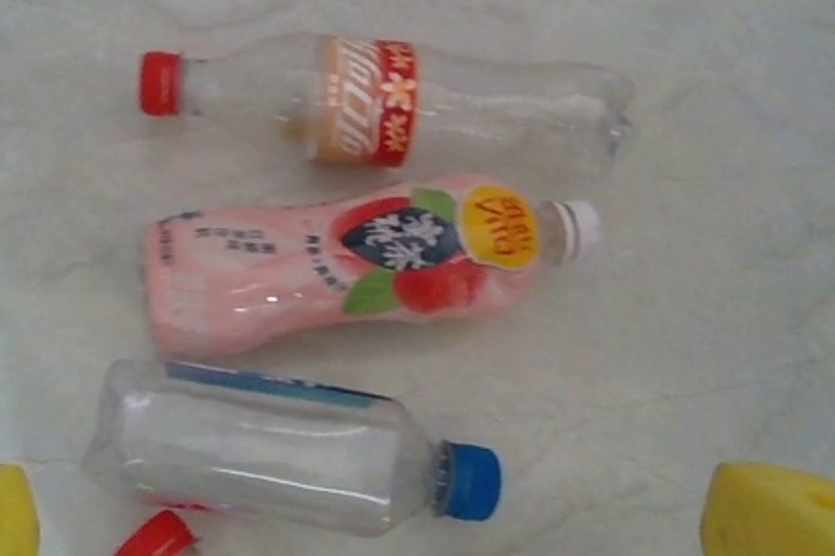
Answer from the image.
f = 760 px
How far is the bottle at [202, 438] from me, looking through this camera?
275mm, roughly.
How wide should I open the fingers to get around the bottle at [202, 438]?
It measures about 51mm.
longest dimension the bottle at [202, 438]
It comes to about 160mm.
